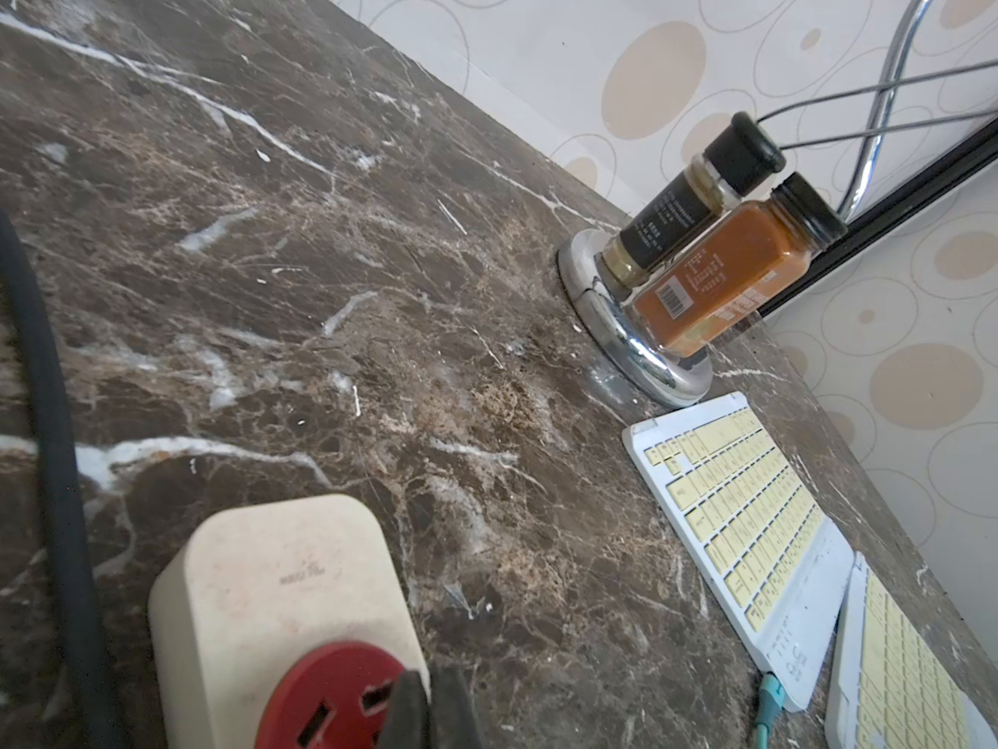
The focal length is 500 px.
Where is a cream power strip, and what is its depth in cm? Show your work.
Location: (272, 601)
Edge pixels: (162, 702), (424, 661)
Span in pixels = sqrt((424 - 162)**2 + (702 - 661)**2) = 265 px
True span ~ 5.2 cm
Distance from the camera = focal length * true span / span in pixels = 500 * 5.2 / 265 = 9.8 cm
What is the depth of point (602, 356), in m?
0.329
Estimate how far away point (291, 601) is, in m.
0.101
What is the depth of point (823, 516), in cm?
41.4
